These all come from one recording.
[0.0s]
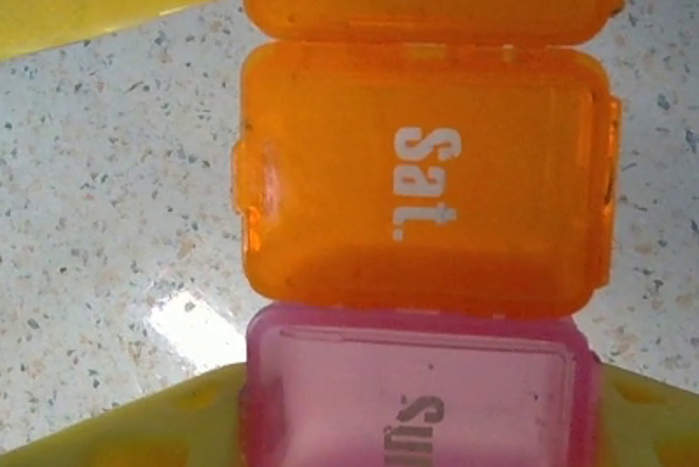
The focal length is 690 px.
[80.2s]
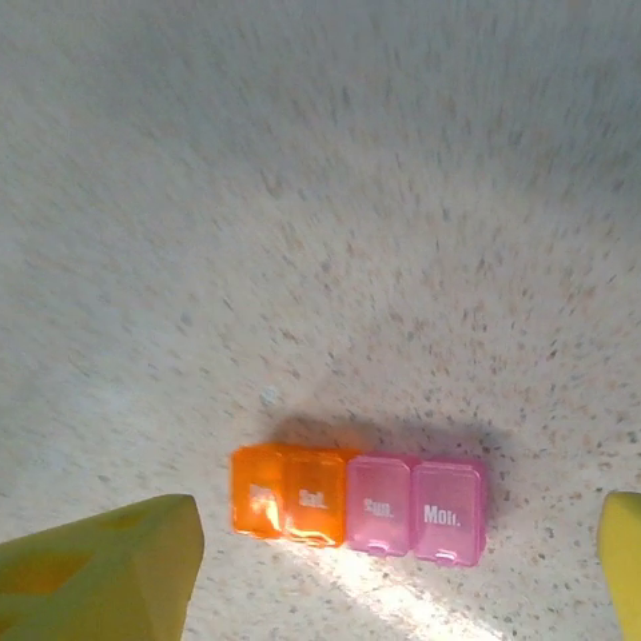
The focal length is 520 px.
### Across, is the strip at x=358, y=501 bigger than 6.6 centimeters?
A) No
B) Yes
A

